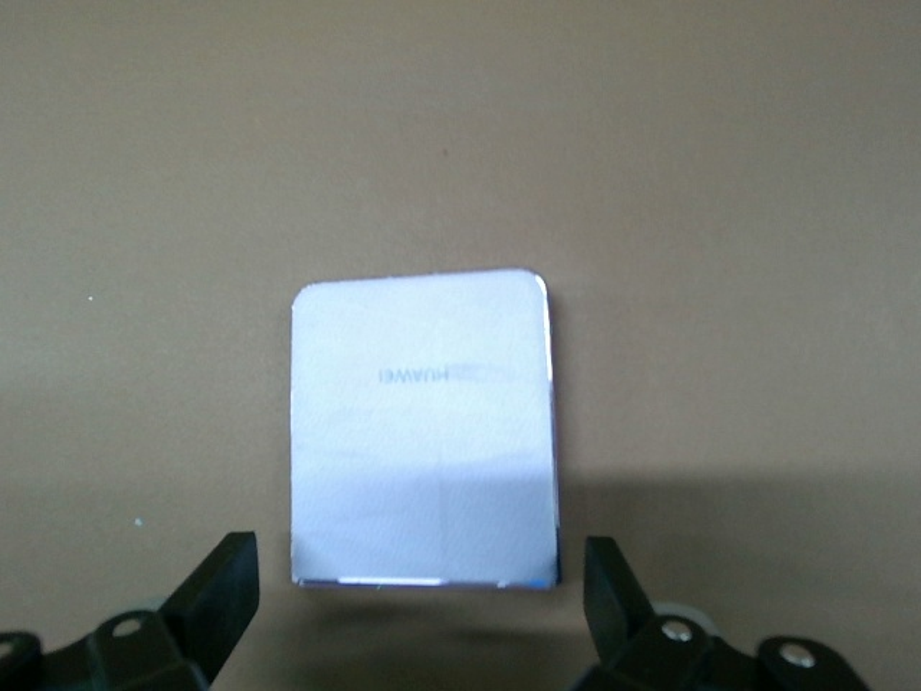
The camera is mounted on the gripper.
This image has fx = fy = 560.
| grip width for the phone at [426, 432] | 8cm |
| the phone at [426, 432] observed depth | 15cm |
